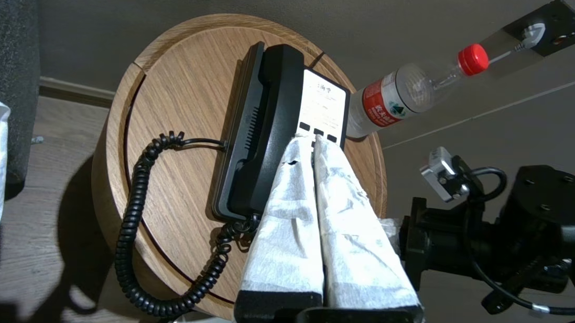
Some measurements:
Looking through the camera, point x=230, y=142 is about 37 cm away.
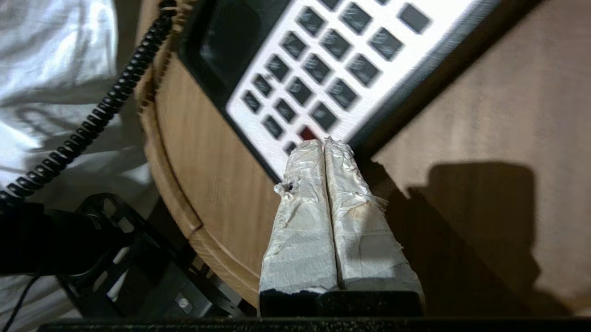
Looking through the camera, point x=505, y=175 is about 15 cm away.
